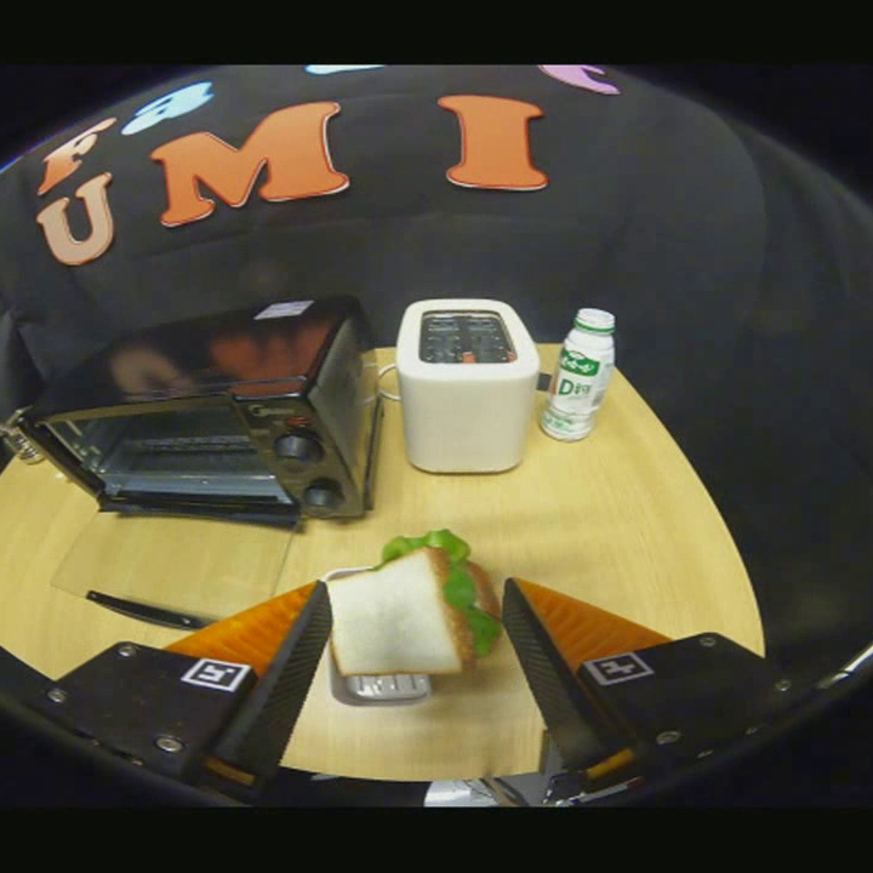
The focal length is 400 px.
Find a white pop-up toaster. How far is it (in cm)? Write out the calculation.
Position in the image: (467, 399)
Edges: (400, 385), (536, 385)
Apparent span = 536 - 400 = 136 px
Actual span ≈ 10.9 cm
Distance from the camera = focal length × actual span / apparent span = 400 × 10.9 / 136 = 32.1 cm
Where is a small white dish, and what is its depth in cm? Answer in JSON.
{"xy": [382, 688], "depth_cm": 24.1}
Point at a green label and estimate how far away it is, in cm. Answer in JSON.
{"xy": [581, 363], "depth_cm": 34.6}
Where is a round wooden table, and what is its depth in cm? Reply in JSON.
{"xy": [635, 523], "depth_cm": 33.6}
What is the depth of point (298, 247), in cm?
55.6
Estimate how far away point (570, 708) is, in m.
0.07
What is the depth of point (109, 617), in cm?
29.2
